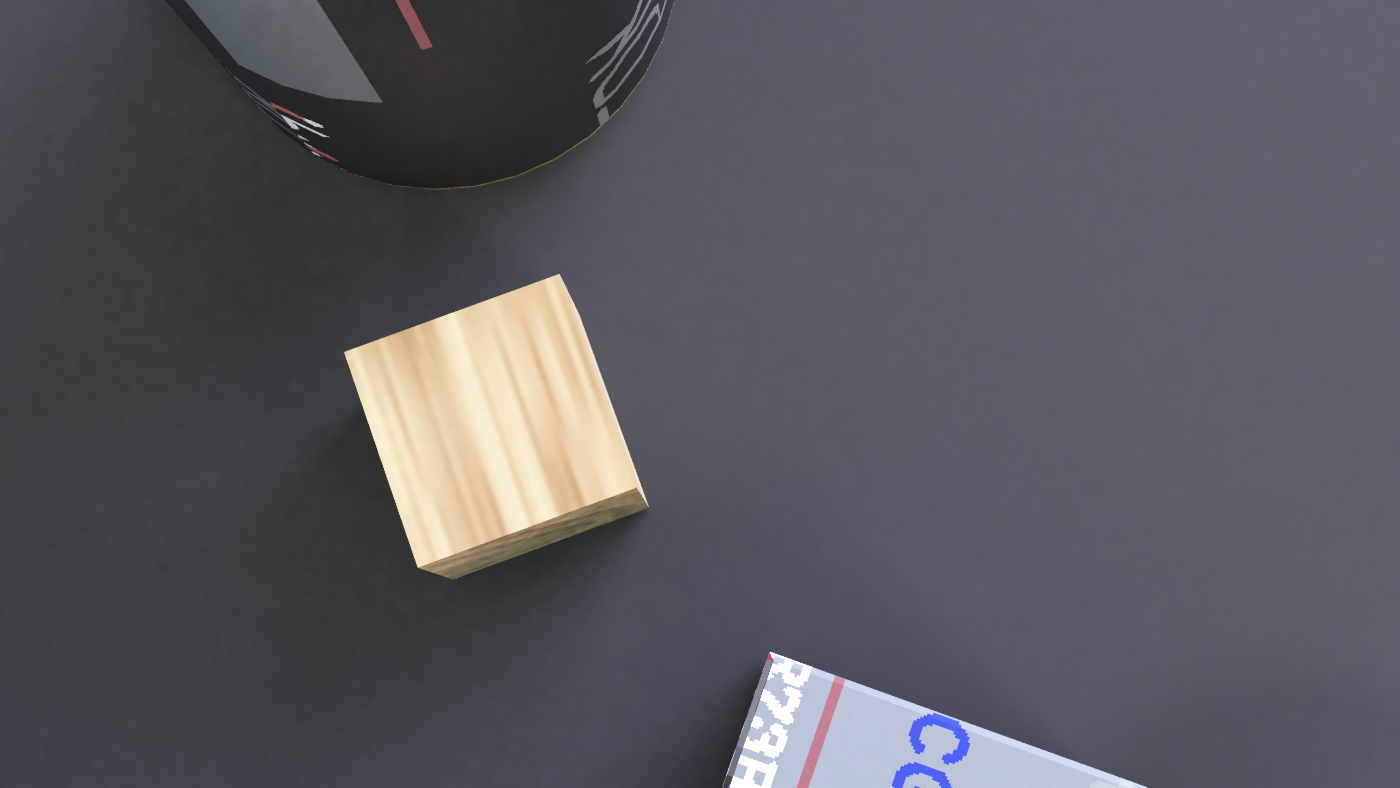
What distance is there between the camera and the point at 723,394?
274 millimetres

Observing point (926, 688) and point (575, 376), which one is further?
point (926, 688)

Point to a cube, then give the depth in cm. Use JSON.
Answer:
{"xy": [495, 430], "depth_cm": 24.6}

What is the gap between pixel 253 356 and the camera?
0.277 m

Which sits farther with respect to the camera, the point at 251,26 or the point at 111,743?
the point at 111,743

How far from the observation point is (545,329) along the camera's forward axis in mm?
247

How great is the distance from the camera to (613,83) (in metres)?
0.264

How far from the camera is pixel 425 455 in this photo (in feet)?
0.806

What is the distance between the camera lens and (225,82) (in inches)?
11.13

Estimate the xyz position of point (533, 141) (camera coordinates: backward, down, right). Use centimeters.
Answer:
(-26.3, -3.3, -2.2)

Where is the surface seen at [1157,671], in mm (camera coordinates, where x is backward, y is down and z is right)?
(-267, 37, 61)

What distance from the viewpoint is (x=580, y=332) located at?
0.247 meters

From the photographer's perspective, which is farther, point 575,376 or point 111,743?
point 111,743

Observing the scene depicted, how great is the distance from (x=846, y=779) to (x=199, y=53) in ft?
0.455

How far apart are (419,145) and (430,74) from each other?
2.8 centimetres

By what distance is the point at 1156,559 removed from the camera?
0.884ft

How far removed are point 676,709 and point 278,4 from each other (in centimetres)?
11.3

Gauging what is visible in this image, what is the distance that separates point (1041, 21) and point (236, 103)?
4.49 inches
